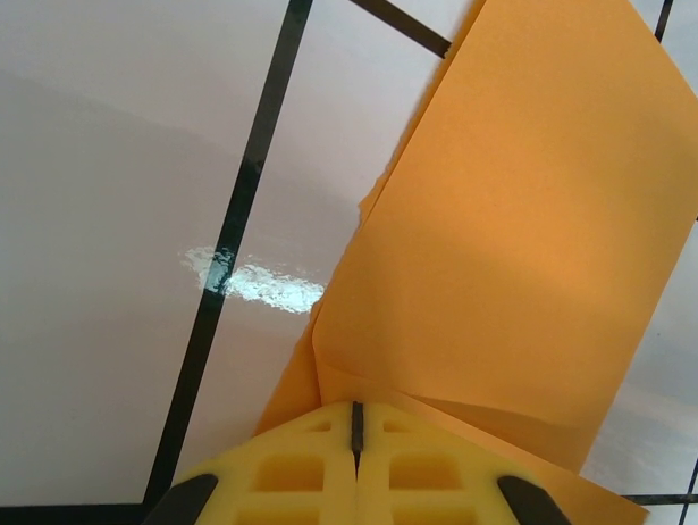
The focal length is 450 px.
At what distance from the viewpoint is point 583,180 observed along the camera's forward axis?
0.385ft

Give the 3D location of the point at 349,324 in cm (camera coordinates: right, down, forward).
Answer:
(0.0, 1.3, 9.1)

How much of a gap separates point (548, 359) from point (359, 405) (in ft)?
0.201

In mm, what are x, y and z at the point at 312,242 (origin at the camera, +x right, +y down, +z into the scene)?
(-7, -4, 85)

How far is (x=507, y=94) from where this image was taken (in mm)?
101

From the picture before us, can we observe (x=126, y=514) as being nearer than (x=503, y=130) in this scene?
Yes

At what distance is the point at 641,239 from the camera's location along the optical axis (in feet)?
0.436

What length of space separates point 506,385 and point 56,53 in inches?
4.50

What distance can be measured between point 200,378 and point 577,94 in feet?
0.359

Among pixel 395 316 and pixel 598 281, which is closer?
pixel 395 316

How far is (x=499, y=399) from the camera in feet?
0.375

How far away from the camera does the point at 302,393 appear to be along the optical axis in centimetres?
8.9

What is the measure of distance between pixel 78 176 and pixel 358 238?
48 millimetres

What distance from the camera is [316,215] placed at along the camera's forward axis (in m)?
0.084

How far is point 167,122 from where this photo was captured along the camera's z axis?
0.071 metres

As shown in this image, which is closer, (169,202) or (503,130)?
(169,202)

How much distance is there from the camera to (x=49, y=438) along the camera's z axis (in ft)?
0.227
